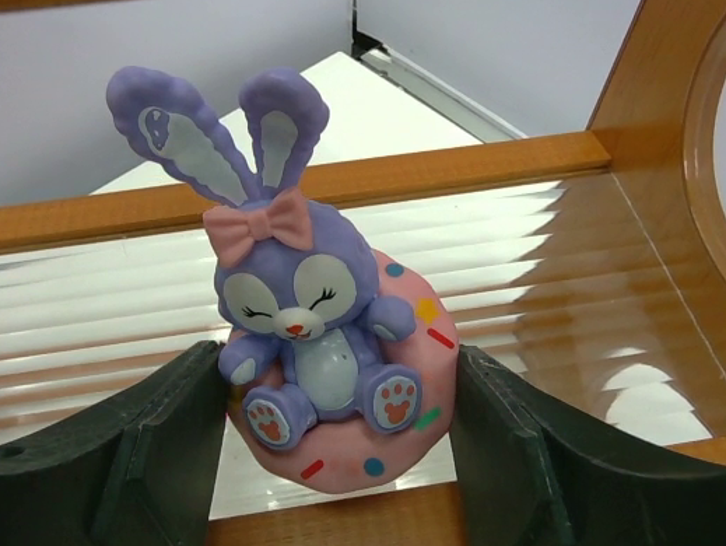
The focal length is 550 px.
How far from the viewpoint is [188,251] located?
20.2 centimetres

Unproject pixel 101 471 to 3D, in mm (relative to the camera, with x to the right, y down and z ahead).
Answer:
(-36, 27, 74)

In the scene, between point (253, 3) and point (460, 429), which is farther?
point (253, 3)

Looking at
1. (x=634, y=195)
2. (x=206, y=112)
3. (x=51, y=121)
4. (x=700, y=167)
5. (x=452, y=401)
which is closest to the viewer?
(x=206, y=112)

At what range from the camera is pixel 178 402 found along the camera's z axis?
10.4cm

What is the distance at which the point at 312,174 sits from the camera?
0.213m

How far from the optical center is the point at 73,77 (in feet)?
1.315

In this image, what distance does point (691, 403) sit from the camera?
0.594ft

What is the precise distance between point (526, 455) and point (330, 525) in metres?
0.072

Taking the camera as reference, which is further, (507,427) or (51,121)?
(51,121)

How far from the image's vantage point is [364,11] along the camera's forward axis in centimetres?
54.4

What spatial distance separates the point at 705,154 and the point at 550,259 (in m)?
0.059

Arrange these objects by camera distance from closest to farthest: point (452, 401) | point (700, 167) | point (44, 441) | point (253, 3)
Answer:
point (44, 441) < point (452, 401) < point (700, 167) < point (253, 3)

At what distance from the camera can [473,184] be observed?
0.216 meters

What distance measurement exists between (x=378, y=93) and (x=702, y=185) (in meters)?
0.356

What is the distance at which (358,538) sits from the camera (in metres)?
0.142

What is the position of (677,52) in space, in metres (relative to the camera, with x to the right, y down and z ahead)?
(0.099, -0.069, 0.174)

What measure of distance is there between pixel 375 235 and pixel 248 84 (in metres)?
0.114

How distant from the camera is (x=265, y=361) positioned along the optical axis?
0.412 ft

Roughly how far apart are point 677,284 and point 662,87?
2.60 inches

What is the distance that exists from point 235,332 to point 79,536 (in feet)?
0.220

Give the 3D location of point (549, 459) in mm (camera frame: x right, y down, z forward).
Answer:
(28, 28, 84)

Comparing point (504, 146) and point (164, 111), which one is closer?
point (164, 111)
